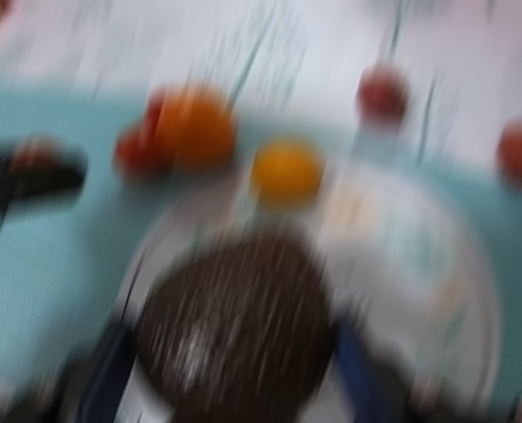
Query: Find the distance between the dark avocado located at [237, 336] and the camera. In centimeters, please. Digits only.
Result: 9.3
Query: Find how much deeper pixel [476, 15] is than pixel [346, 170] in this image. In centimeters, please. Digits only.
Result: 4.5
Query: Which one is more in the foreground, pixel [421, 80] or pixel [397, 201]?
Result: pixel [397, 201]
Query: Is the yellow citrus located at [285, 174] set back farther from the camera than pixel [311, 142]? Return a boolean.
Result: False
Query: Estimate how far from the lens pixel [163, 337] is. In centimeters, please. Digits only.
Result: 9.7
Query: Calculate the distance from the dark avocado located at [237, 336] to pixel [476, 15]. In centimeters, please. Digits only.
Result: 32.0
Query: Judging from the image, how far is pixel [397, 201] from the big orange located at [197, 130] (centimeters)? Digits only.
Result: 11.4
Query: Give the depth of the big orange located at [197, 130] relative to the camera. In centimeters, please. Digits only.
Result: 19.7
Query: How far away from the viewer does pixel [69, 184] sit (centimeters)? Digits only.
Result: 13.3
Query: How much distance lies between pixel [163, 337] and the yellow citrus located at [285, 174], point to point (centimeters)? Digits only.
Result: 11.0
